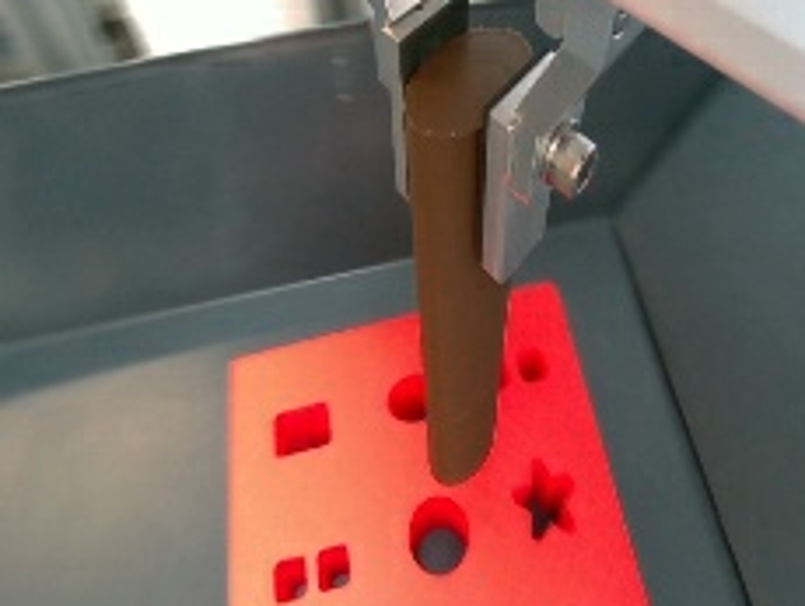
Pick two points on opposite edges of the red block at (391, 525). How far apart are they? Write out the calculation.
Real size ~ 22.8 cm
Edge pixels: (232, 525), (624, 525)
Size in the image = 624 - 232 = 392 px
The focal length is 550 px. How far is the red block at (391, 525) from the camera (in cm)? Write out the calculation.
Depth = focal length * real size / size in the image = 550 * 22.8 / 392 = 32.0 cm
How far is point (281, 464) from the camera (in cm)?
33.4
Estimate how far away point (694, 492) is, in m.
0.372
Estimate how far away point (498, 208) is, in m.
0.123
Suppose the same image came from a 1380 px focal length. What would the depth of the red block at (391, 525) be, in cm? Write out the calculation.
Depth = focal length * real size / size in the image = 1380 * 22.8 / 392 = 80.3 cm
